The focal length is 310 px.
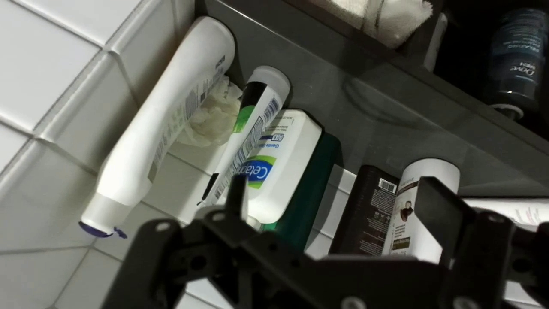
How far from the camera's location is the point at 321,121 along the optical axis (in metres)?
0.40

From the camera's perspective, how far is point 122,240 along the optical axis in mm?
397

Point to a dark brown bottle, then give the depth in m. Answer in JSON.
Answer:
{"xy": [364, 210], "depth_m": 0.421}

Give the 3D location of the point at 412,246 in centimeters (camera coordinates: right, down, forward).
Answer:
(14.2, 9.6, 32.5)

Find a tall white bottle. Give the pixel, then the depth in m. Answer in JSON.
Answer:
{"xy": [171, 98], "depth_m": 0.268}

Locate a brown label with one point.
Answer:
(416, 189)

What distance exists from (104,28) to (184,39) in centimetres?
7.9

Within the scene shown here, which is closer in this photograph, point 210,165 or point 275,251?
point 275,251

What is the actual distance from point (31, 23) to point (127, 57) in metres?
0.06

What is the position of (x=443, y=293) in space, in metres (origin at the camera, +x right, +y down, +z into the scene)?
(0.039, 0.032, 0.073)

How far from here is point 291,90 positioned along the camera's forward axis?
0.36 meters

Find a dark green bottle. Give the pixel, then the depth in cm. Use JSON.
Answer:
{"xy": [315, 185], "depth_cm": 38.4}

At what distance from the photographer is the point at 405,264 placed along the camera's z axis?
0.09 m

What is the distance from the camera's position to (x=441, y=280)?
0.284 ft

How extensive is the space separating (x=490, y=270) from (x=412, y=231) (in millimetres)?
273

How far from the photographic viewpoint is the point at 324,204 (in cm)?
47.1

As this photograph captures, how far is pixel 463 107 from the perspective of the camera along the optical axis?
1.059 feet

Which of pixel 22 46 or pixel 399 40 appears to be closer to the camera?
pixel 22 46

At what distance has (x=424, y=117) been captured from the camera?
1.011 ft

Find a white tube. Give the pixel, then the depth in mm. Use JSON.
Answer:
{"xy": [257, 116], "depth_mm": 310}

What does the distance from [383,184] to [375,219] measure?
5.1 cm

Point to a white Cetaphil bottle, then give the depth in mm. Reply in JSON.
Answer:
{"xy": [285, 159], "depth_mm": 360}

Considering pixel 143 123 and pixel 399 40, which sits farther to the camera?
pixel 399 40
